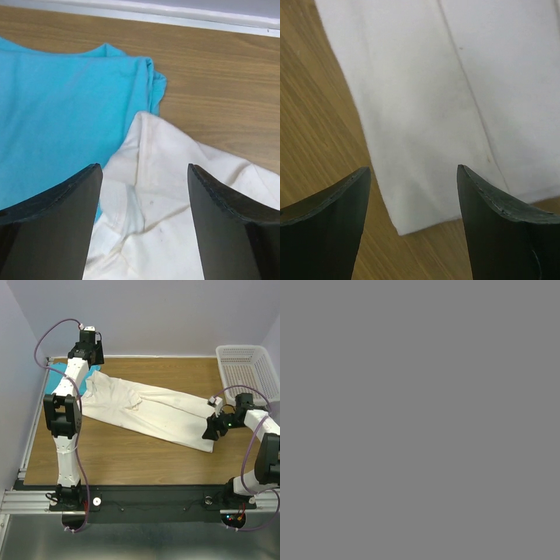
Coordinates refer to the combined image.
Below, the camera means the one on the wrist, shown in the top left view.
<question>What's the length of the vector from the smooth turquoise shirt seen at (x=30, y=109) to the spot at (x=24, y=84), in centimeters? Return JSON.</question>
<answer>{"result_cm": 3.1}</answer>
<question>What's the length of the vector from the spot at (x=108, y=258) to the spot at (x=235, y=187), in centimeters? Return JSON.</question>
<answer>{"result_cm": 17.0}</answer>
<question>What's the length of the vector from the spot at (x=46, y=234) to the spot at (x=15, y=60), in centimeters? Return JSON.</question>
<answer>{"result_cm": 27.8}</answer>
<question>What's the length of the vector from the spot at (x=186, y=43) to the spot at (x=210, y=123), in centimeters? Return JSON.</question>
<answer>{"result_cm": 10.2}</answer>
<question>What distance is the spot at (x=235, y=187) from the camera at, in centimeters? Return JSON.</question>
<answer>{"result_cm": 27.0}</answer>
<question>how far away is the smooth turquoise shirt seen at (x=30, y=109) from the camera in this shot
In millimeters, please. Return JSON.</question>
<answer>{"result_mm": 292}</answer>
